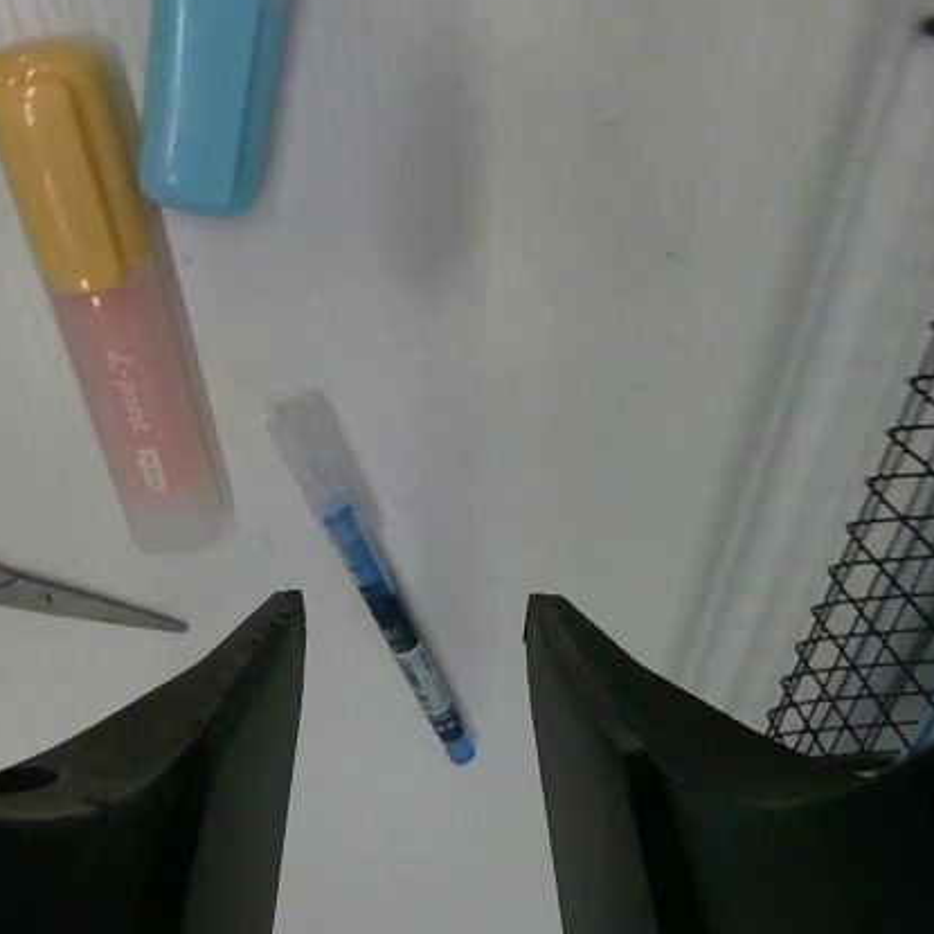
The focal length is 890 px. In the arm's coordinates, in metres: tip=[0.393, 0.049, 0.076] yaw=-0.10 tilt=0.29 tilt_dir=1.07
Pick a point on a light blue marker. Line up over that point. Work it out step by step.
Light blue marker: pixel (208, 61)
Going straight down, the gripper lands at: (376, 386)
Offset right in the picture ≈ -0.029 m
Offset up in the picture ≈ 0.077 m
Picture right, in the arm's axes = (cos(yaw), sin(yaw)) = (cos(-0.10), sin(-0.10)) = (0.995, -0.100)
Picture up, in the arm's axes = (-sin(yaw), cos(yaw)) = (0.100, 0.995)
Move = offset right × picture right + offset up × picture up = -0.029 × (0.995, -0.100) + 0.077 × (0.100, 0.995) = (-0.021, 0.080) m
New position = tip + move = (0.393, 0.049) + (-0.021, 0.080) = (0.372, 0.129) m
Length of the move = √((-0.021)² + 0.080²) = 0.083 m
Lined up before the move (within 0.02 m)? 0.083 ≥ 0.02, so no
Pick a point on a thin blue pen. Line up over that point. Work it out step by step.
Thin blue pen: pixel (370, 604)
Going straight down, the gripper lands at: (376, 386)
Offset right in the picture ≈ -0.004 m
Offset up in the picture ≈ -0.067 m
Picture right, in the arm's axes = (cos(yaw), sin(yaw)) = (cos(-0.10), sin(-0.10)) = (0.995, -0.100)
Picture up, in the arm's axes = (-sin(yaw), cos(yaw)) = (0.100, 0.995)
Move = offset right × picture right + offset up × picture up = -0.004 × (0.995, -0.100) + (-0.067) × (0.100, 0.995) = (-0.011, -0.066) m
New position = tip + move = (0.393, 0.049) + (-0.011, -0.066) = (0.382, -0.017) m
Length of the move = √((-0.011)² + (-0.066)²) = 0.067 m
Lined up before the move (within 0.02 m)? 0.067 ≥ 0.02, so no
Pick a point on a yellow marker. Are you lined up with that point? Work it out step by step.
Yellow marker: pixel (113, 289)
Going straight down, the gripper lands at: (376, 386)
Offset right in the picture ≈ -0.055 m
Offset up in the picture ≈ 0.033 m
Picture right, in the arm's axes = (cos(yaw), sin(yaw)) = (cos(-0.10), sin(-0.10)) = (0.995, -0.100)
Picture up, in the arm's axes = (-sin(yaw), cos(yaw)) = (0.100, 0.995)
Move = offset right × picture right + offset up × picture up = -0.055 × (0.995, -0.100) + 0.033 × (0.100, 0.995) = (-0.051, 0.038) m
New position = tip + move = (0.393, 0.049) + (-0.051, 0.038) = (0.342, 0.087) m
Length of the move = √((-0.051)² + 0.038²) = 0.064 m
Lined up (within 0.02 m)? 0.064 ≥ 0.02, so no
